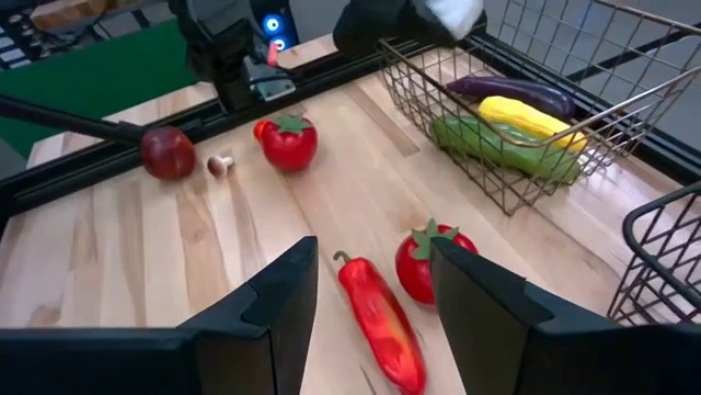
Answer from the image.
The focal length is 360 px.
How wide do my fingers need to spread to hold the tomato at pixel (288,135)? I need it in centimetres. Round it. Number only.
7
